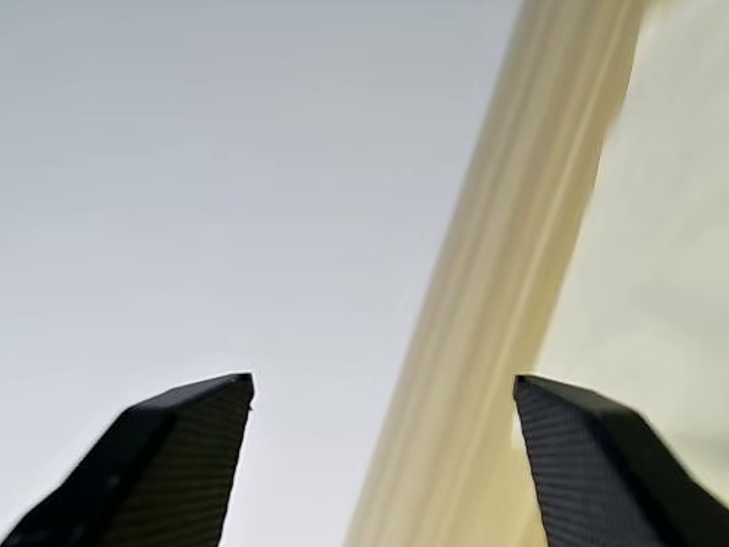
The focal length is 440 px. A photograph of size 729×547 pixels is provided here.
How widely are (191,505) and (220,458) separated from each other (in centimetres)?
1.2

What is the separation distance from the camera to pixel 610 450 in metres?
0.06

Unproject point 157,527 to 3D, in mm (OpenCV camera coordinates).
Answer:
(-30, 36, 60)

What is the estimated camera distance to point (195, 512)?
70mm

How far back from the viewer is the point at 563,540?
7.0 centimetres

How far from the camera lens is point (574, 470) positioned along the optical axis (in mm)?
68

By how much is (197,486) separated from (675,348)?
248 millimetres

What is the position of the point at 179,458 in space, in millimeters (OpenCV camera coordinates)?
(-29, 28, 66)

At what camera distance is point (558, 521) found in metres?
0.07

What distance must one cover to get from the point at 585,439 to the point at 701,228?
0.24 m

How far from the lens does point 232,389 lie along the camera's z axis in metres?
0.09

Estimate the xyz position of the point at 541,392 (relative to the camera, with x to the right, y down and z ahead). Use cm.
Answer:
(3.4, 2.3, 8.1)

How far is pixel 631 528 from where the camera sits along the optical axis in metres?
0.05

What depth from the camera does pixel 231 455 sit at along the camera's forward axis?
0.09 meters

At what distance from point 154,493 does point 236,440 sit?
3.0 cm

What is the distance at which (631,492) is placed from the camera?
54mm

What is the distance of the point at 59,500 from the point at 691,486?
0.263ft

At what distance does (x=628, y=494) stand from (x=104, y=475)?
0.07 metres
